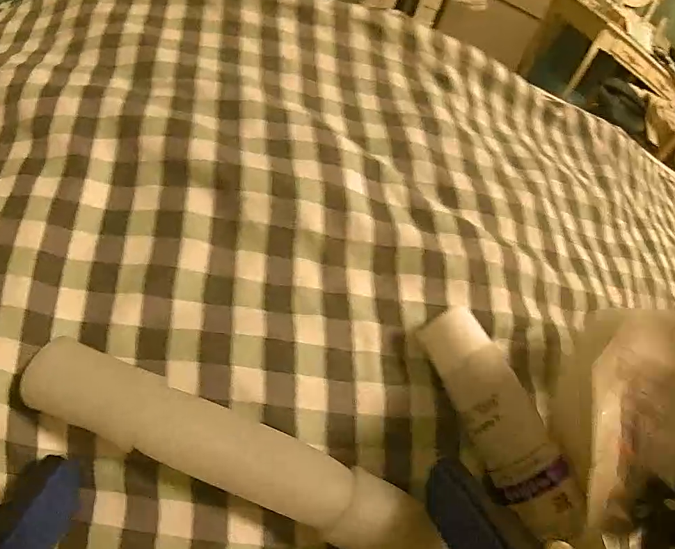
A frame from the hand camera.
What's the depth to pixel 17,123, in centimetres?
12.8 centimetres
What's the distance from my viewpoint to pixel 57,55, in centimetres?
14.8 centimetres
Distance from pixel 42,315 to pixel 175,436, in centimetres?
5.5 centimetres
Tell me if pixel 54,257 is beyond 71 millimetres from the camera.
yes
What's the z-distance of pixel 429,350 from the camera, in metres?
0.133 metres
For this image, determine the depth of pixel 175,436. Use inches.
3.6 inches
